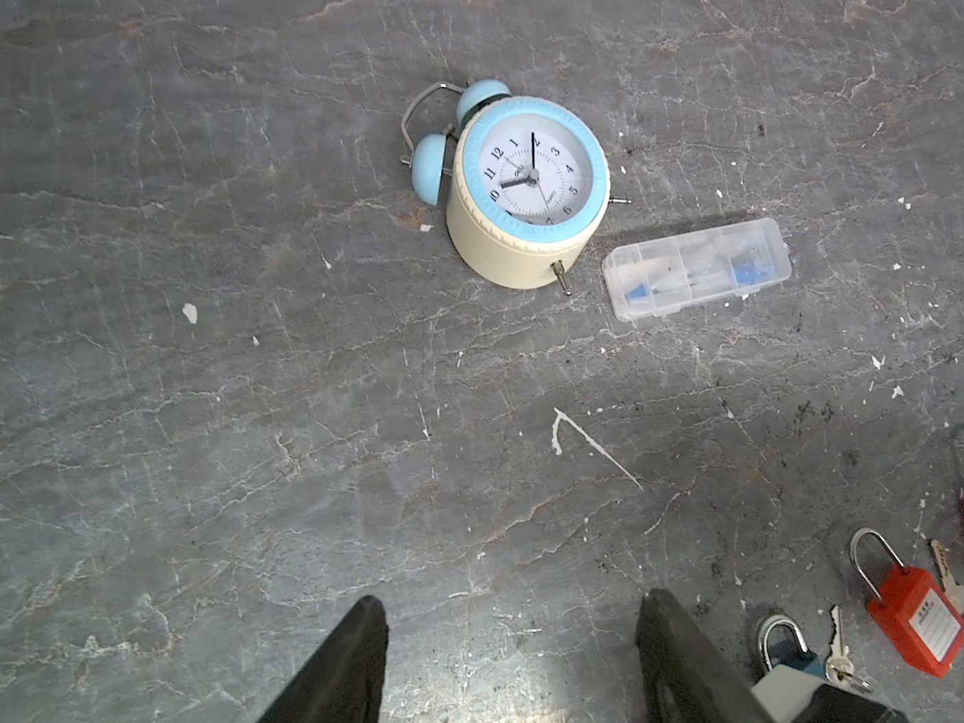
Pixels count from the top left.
Where would you grab the red padlock @ column 910, row 609, its right or left side, to pull it in toward the middle of the image?
A. left
B. right
Answer: A.
Would you need to subtract from the blue padlock @ column 782, row 619's x-coordinate to reach the centre's x?
A. yes
B. no
Answer: A.
Which way, rightward or leftward in the camera's view, must the blue padlock @ column 782, row 619 be slid to knock into the key @ column 956, row 591?
A. rightward
B. leftward
Answer: A.
Hand placement for shoving the red padlock @ column 910, row 609 toward the gripper: right or left side of it, from the camera's view?
A. left
B. right
Answer: B.
